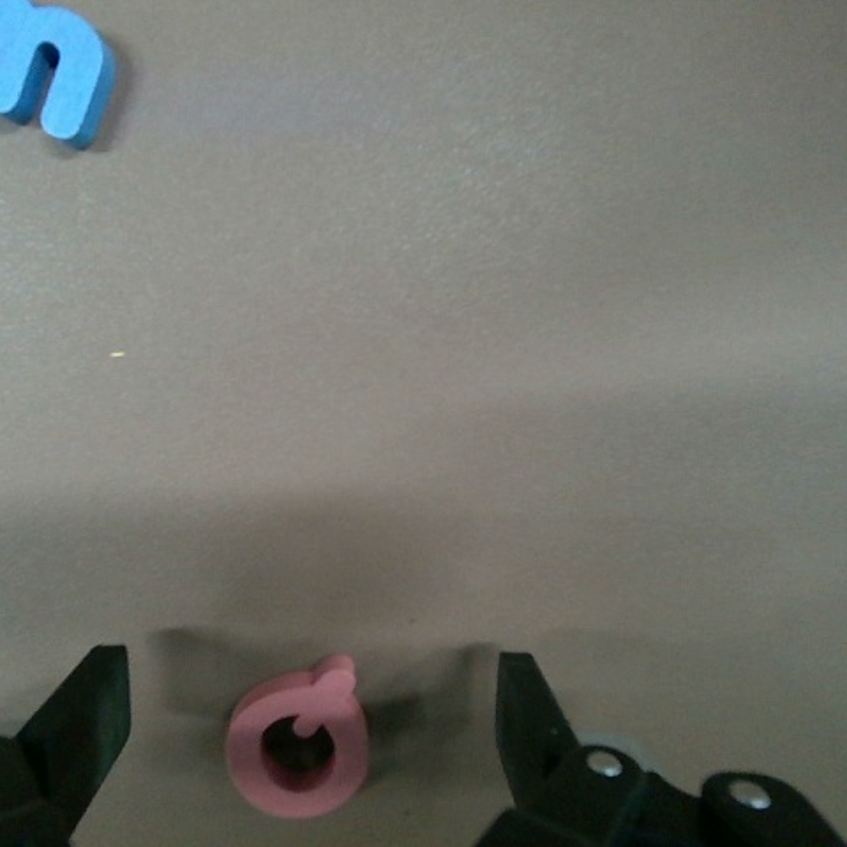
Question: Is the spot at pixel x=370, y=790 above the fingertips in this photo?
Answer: No.

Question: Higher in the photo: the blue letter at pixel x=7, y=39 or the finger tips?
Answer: The blue letter at pixel x=7, y=39.

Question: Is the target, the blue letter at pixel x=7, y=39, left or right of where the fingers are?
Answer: Left.

